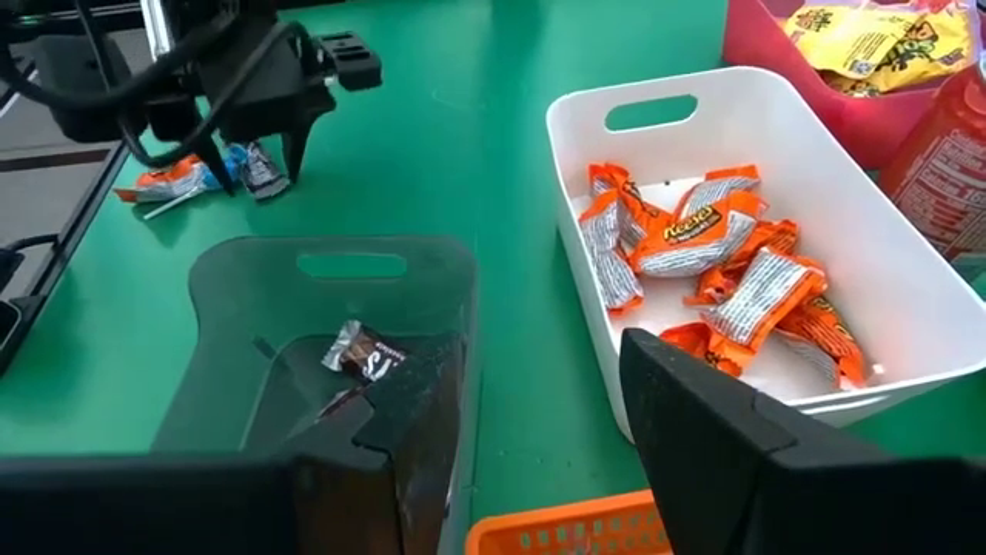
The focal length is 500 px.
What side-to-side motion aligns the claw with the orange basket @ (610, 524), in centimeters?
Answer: right 3
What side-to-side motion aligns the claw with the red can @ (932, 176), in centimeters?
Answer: right 19
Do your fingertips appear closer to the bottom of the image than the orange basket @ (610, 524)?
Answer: no
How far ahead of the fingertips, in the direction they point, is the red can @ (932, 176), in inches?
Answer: 5
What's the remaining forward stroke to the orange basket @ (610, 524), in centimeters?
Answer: 5
